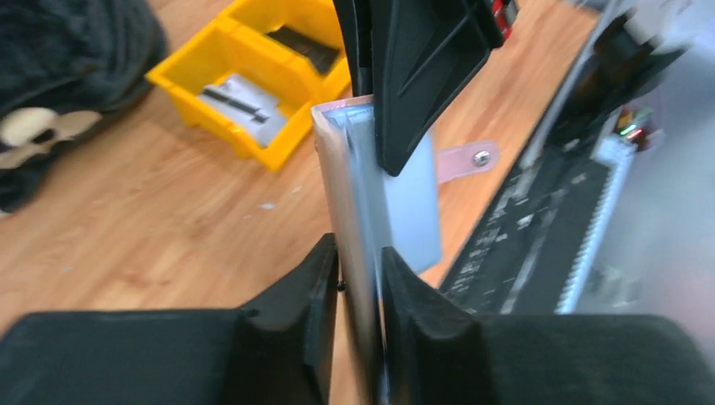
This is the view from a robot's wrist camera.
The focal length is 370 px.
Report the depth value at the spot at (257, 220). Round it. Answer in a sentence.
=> That's 44 centimetres.
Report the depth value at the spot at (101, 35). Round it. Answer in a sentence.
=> That's 38 centimetres.
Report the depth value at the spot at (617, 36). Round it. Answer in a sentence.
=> That's 43 centimetres.
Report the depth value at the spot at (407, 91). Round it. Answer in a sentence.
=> That's 17 centimetres.
